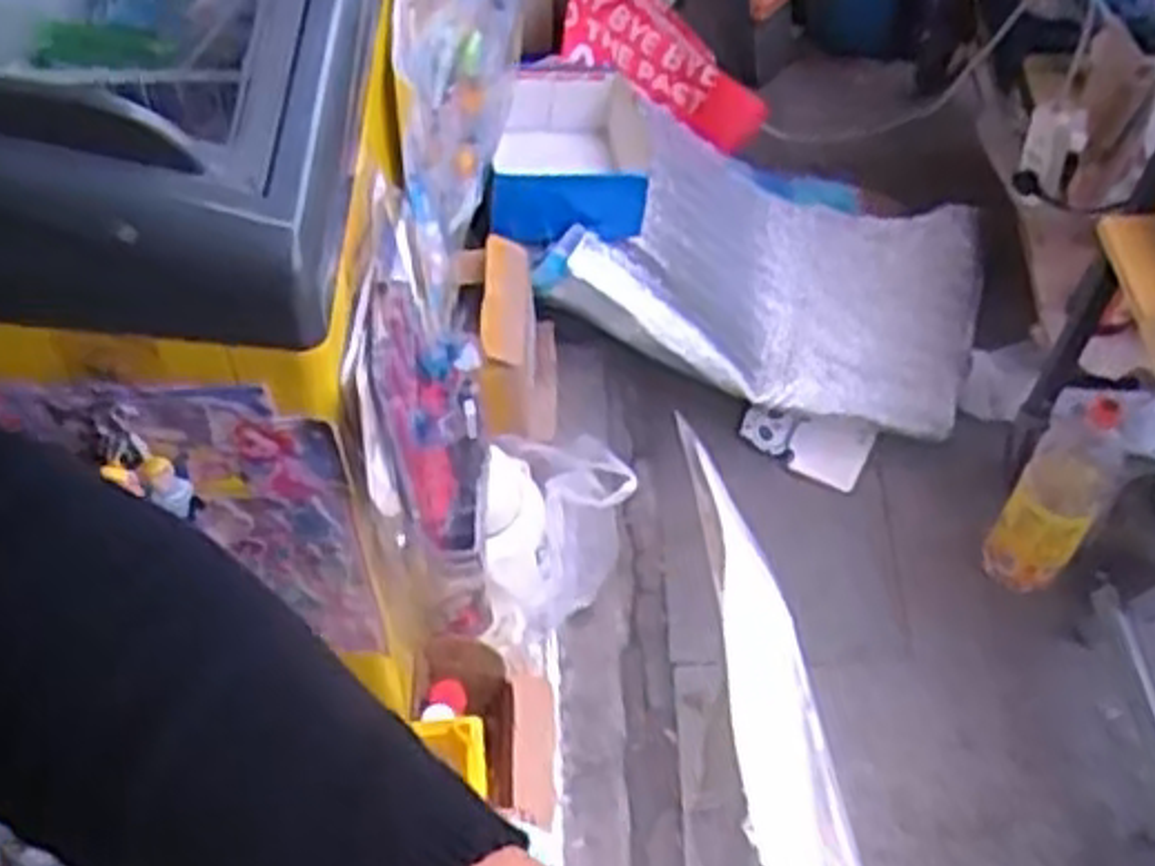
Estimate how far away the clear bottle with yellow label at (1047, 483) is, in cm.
143.5
